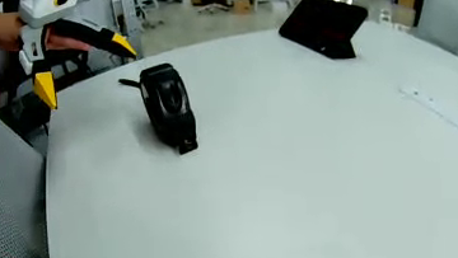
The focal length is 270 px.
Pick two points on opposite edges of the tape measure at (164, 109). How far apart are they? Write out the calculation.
Actual size: about 5.9 cm
Endpoints: (149, 120), (188, 93)
Size in the image = sqrt((188 - 149)^2 + (120 - 93)^2) = 47 px
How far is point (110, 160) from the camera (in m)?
0.318
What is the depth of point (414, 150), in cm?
27.3
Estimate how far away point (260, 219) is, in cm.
22.9
